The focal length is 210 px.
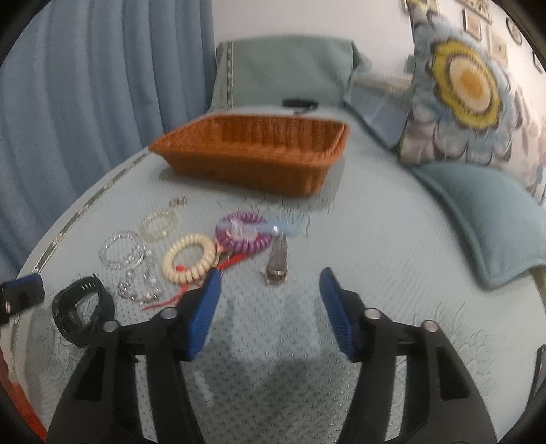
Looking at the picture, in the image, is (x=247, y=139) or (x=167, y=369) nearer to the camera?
(x=167, y=369)

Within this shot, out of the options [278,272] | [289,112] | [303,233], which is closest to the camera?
[278,272]

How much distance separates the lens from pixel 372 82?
616 mm

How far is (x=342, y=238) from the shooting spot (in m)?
0.20

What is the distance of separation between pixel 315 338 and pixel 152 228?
211mm

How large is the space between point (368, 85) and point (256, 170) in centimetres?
75.9

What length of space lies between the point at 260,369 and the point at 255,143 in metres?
0.36

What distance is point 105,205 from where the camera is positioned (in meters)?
0.28

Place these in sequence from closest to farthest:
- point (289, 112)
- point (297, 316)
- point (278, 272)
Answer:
1. point (297, 316)
2. point (278, 272)
3. point (289, 112)

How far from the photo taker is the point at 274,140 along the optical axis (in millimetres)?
365

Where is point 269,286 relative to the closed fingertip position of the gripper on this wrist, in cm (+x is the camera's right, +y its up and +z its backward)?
(-0.3, -1.4, -3.2)

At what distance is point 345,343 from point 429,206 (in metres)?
0.29

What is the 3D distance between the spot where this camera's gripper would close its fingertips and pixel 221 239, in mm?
71

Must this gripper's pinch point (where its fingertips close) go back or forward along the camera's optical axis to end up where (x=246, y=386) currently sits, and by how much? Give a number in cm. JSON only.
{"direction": "back", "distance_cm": 2.7}

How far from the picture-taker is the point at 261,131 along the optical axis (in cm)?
37.0

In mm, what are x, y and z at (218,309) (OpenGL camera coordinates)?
(-40, -66, -146)

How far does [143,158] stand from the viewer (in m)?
0.44

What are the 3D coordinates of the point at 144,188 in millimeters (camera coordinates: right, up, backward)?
(-215, 57, -308)

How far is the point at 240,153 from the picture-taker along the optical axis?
215 millimetres

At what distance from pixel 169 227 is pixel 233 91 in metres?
1.08

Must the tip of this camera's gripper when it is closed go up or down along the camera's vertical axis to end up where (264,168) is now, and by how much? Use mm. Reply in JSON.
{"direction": "up", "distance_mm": 94}

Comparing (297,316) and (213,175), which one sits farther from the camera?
(213,175)

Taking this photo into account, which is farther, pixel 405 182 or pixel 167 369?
pixel 405 182

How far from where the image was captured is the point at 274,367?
112 mm

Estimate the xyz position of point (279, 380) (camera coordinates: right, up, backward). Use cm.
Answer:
(0.5, -10.0, -10.4)

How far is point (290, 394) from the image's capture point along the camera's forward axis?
0.318ft

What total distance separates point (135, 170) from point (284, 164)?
37.0 centimetres
